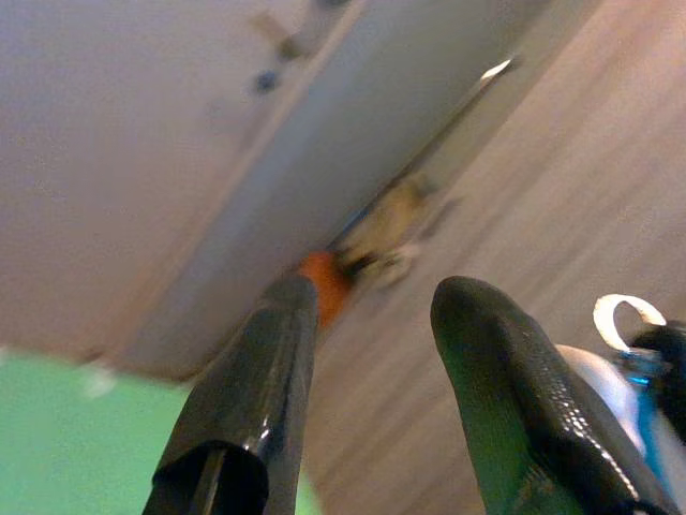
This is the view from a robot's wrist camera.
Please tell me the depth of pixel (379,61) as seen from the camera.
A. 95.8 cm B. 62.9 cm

A.

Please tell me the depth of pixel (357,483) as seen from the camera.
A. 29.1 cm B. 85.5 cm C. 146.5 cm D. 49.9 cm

B.

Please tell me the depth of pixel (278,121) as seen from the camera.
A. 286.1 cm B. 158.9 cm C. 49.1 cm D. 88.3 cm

D.

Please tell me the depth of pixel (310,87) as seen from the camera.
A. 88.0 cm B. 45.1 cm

A.

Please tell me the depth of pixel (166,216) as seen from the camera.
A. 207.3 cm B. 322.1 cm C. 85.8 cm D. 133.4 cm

C.

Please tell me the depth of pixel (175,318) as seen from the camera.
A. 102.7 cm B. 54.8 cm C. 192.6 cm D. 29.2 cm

A.

